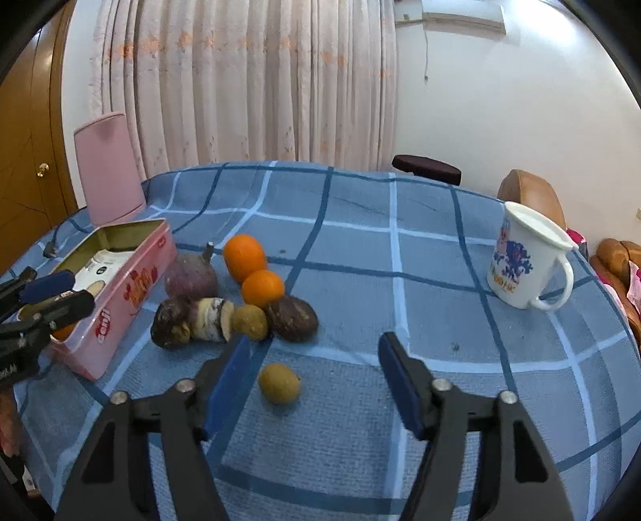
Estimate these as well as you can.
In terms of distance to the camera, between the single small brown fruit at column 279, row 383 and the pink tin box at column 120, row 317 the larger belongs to the pink tin box.
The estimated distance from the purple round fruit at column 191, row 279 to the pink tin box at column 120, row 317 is 8.5 cm.
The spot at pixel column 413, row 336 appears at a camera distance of 18.0 cm.
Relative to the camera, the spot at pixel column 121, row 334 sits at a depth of 17.0 cm.
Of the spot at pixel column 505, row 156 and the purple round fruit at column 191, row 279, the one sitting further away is the spot at pixel column 505, row 156.
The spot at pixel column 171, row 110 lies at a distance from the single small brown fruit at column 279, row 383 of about 121.7 cm.
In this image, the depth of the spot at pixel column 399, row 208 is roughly 34.0 cm.
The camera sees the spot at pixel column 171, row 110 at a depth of 79.0 cm.
